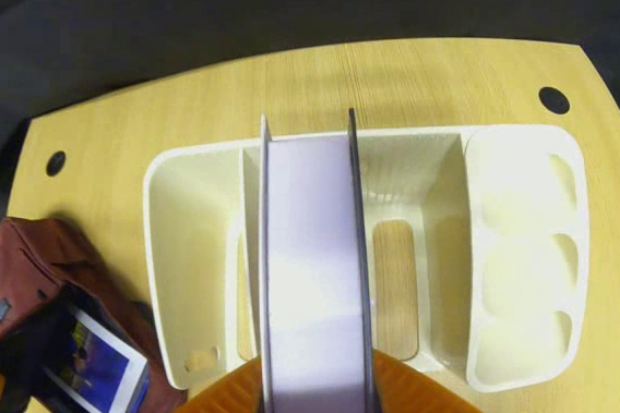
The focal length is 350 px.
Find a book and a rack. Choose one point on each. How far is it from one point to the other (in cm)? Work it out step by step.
Book: at (316, 323), depth ≈ 11.8 cm
Rack: at (523, 245), depth ≈ 22.8 cm
Offset in the image plane ≈ 16.2 cm
Depth offset = 22.8 − 11.8 = 11.0 cm
Straight-line distance = √(offset in the image plane² + depth offset²) = √(16.2² + 11.0²) = 19.6 cm
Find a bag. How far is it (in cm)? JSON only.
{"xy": [26, 272], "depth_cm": 37.7}
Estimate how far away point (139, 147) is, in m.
0.50
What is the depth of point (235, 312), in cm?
39.7
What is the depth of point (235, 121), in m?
0.49
